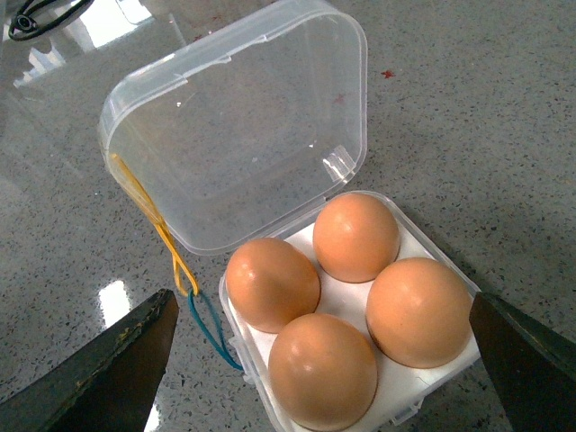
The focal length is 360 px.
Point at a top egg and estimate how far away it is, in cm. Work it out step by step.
Location: (356, 234)
Edges: (356, 193), (356, 282)
Size in the image = 282 − 193 = 89 px
True size ≈ 4.1 cm
Depth = focal length × true size / size in the image = 360 × 4.1 / 89 = 16.6 cm
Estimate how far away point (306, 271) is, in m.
0.16
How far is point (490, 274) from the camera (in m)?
0.18
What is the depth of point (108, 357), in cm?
7.0
